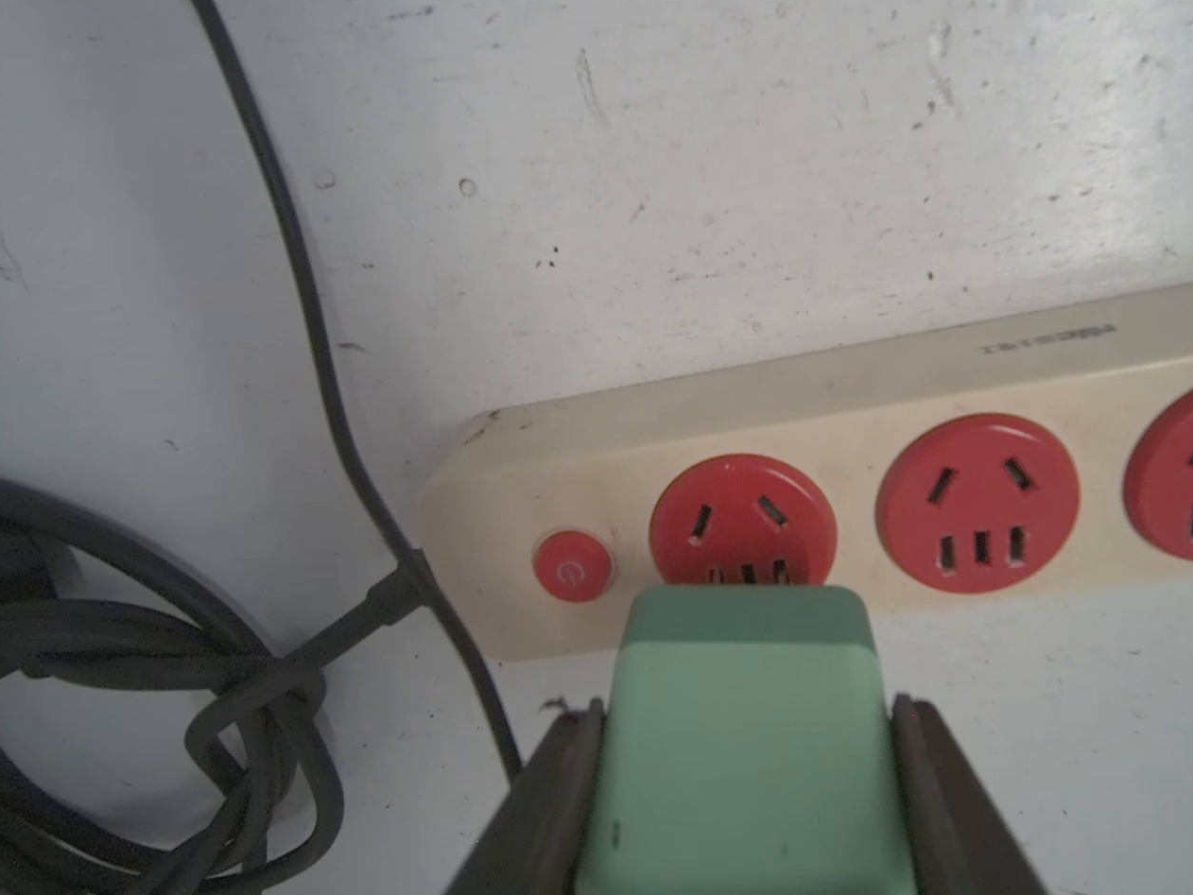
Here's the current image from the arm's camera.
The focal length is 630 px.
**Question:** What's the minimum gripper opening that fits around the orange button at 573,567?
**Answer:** About 1.6 cm.

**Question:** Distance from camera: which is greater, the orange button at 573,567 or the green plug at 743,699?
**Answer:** Farther: the orange button

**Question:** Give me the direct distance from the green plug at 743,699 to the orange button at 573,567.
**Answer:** Best guess: 5.1 cm.

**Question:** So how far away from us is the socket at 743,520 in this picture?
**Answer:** Approximately 12.0 cm.

